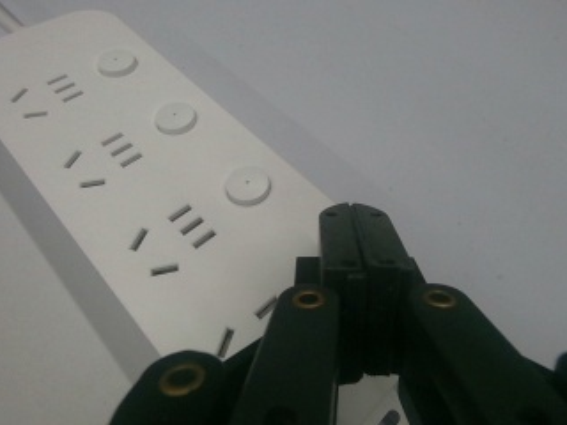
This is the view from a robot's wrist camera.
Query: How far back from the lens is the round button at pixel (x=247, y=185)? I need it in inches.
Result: Depth: 5.0in.
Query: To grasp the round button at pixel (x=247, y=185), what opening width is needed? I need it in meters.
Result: It measures about 0.014m.
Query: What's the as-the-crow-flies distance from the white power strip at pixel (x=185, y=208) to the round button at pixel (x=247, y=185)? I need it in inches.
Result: Looks like 0.8in.
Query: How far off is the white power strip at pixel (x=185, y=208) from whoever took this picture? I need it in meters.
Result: Close to 0.122m.
